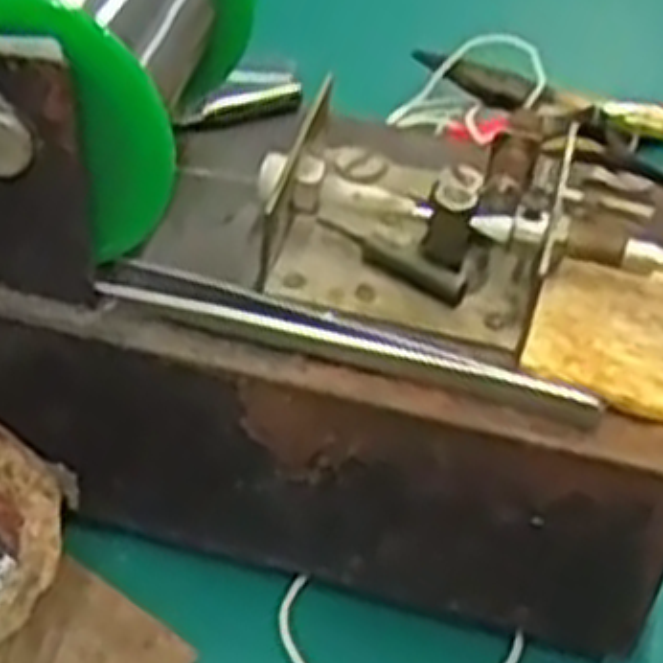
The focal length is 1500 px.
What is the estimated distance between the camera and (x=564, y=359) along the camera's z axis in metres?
0.342

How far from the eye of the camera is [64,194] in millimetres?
327

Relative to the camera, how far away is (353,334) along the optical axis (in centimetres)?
34.5

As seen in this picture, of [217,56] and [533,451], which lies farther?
[217,56]

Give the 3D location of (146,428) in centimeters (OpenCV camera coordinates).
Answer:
(-4.4, 2.3, 35.7)

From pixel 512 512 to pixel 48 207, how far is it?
0.411 feet

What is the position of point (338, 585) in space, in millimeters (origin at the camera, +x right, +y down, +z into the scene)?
(2, 64, 377)

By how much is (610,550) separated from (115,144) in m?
0.144

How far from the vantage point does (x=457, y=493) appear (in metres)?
0.345

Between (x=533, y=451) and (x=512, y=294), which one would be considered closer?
(x=533, y=451)

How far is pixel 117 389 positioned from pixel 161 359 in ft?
0.059

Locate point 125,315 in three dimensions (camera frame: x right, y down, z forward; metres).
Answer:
(-0.048, -0.004, 0.345)

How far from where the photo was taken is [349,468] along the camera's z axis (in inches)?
13.70

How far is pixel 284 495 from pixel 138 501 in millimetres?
40

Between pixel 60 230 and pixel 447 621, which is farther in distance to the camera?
pixel 447 621

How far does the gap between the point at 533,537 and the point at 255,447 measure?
0.068 meters

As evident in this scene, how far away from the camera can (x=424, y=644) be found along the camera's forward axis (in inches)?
14.83

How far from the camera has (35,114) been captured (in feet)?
1.032

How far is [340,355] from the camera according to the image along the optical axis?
0.341 meters

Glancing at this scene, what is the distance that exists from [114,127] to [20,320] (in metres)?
0.054

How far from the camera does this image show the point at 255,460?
0.354 metres
